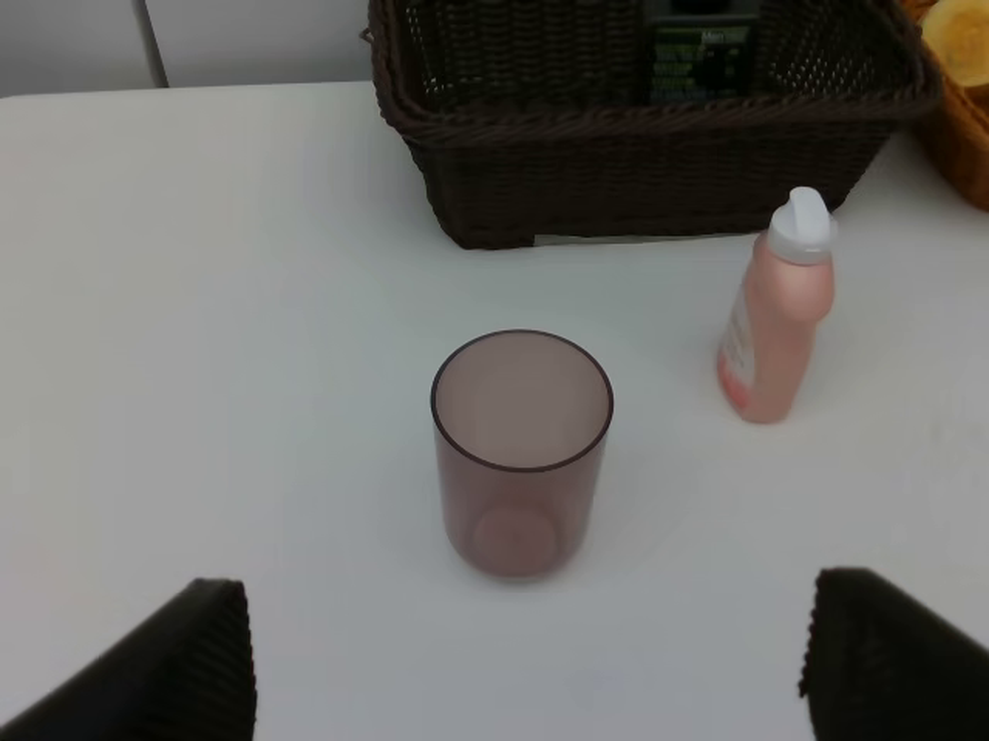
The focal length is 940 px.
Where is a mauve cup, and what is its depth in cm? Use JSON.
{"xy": [523, 402], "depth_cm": 40.0}
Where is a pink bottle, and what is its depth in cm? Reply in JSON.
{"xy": [788, 286], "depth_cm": 41.3}
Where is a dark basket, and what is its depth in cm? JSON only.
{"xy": [506, 96], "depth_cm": 64.4}
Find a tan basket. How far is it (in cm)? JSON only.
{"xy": [952, 135], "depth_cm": 58.2}
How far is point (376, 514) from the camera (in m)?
0.433
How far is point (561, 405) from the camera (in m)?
0.391
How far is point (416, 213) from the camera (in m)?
0.572
